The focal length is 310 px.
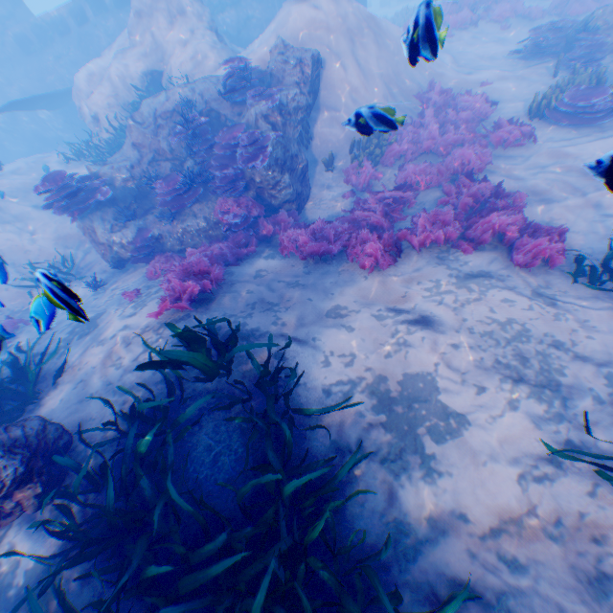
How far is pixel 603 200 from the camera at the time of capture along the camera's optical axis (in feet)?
22.4

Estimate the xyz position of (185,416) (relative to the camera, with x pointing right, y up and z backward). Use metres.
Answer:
(-1.64, -1.48, -4.15)

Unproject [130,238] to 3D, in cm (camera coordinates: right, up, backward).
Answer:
(-513, 197, -895)

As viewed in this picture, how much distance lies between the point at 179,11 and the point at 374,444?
1769 cm

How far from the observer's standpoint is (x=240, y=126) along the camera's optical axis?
8.49 metres

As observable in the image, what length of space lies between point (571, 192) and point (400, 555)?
843cm

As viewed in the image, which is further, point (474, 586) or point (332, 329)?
point (332, 329)

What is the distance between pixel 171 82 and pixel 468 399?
613 inches

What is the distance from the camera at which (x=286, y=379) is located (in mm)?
4723

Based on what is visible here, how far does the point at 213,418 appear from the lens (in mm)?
4422

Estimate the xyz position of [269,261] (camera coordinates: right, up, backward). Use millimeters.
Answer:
(-876, 1057, -7277)

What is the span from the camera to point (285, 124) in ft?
29.8

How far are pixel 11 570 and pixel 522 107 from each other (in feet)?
53.2

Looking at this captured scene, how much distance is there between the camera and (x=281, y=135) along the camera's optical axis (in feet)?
26.7

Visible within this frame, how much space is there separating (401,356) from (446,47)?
16.3 m

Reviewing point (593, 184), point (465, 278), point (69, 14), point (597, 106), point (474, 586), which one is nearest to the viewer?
point (474, 586)

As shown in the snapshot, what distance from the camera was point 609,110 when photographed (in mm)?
8656

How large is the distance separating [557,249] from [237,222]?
7.02m

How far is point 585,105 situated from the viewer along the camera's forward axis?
8555 millimetres

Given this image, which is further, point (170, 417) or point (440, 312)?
point (440, 312)

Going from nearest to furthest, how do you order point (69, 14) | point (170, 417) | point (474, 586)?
point (474, 586)
point (170, 417)
point (69, 14)

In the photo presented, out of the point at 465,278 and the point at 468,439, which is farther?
the point at 465,278

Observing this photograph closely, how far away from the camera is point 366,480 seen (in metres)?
3.84
